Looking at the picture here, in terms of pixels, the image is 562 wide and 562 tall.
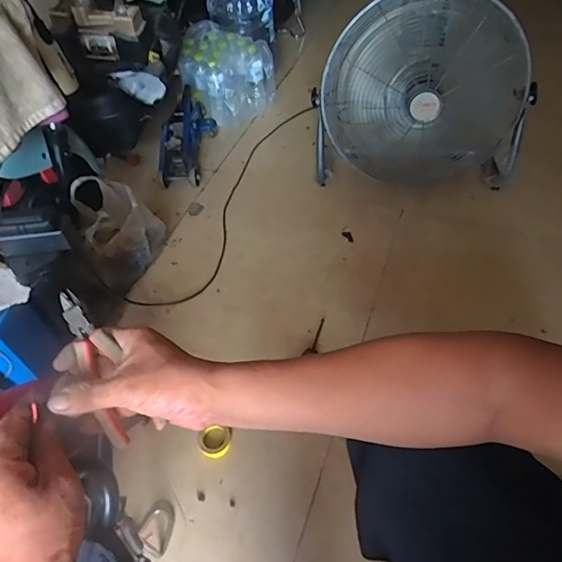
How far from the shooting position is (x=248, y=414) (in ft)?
1.29

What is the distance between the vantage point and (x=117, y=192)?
104.6cm

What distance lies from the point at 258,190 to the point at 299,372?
3.409 feet

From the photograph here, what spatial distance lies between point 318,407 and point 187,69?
1403mm

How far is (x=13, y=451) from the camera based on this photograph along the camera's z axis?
355mm

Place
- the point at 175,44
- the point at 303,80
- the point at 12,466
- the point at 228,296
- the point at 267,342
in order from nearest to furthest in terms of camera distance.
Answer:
the point at 12,466, the point at 267,342, the point at 228,296, the point at 175,44, the point at 303,80

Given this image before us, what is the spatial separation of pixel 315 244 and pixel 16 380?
2.449 feet

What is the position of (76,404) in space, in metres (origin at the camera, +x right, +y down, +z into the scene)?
(-0.173, 0.104, 0.390)

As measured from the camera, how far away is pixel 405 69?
1.02 meters

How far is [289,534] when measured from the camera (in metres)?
0.81

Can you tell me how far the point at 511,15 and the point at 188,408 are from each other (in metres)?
1.03

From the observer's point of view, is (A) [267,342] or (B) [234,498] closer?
(B) [234,498]

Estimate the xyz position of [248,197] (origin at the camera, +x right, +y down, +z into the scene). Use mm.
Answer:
(-96, -249, 1333)

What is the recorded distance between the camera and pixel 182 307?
1.11 m

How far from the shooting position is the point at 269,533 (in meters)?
0.81

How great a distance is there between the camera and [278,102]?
162.4cm

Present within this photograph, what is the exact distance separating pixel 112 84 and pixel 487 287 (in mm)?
1059

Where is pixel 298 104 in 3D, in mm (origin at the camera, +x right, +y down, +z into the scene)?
(62, -642, 1615)

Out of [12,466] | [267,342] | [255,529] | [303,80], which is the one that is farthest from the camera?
[303,80]

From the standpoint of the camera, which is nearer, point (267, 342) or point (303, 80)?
point (267, 342)

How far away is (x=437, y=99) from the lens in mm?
1027

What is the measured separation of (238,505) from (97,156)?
36.13 inches
